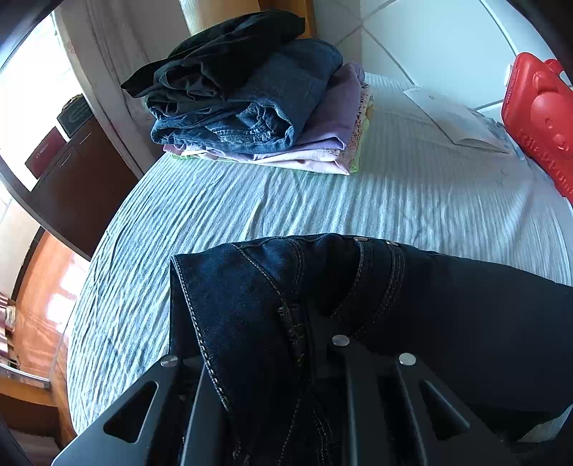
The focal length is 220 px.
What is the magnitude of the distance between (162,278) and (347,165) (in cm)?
21.1

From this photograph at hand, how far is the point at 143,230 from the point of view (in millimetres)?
242

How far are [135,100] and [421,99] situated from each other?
45.14 inches

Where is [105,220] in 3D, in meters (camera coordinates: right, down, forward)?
(-1.169, -0.155, 1.090)

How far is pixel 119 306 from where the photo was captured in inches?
7.59

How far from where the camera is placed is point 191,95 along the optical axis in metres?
0.15

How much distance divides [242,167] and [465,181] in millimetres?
295

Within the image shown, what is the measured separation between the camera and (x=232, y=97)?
0.493ft

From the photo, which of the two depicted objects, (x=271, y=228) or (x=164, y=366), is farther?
(x=271, y=228)

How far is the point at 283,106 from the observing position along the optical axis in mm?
155

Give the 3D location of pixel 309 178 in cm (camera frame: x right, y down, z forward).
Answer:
(2.7, -7.2, 23.4)

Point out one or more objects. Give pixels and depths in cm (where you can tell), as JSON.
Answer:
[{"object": "dark cabinet", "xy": [79, 186]}, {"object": "striped bed sheet", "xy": [358, 201], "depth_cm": 21.1}, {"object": "open booklet", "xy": [455, 118], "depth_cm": 28.4}]

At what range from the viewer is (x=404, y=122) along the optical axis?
0.29 meters

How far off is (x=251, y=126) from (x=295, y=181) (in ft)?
0.25

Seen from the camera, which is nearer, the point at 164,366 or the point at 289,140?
the point at 164,366

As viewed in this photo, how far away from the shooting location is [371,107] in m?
0.31

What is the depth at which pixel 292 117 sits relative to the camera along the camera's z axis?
0.16 meters

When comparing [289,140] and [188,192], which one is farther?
[188,192]
